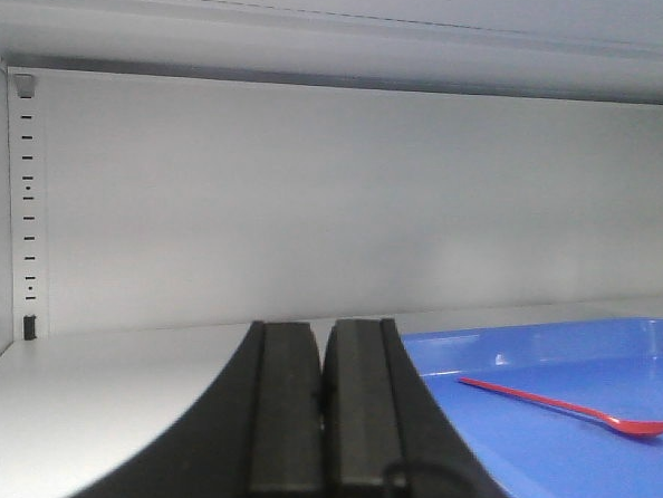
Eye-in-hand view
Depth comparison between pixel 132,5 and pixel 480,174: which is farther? Pixel 480,174.
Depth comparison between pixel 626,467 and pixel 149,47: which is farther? Pixel 149,47.
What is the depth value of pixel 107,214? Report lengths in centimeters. 56.1 centimetres.
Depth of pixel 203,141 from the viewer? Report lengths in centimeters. 58.4 centimetres.
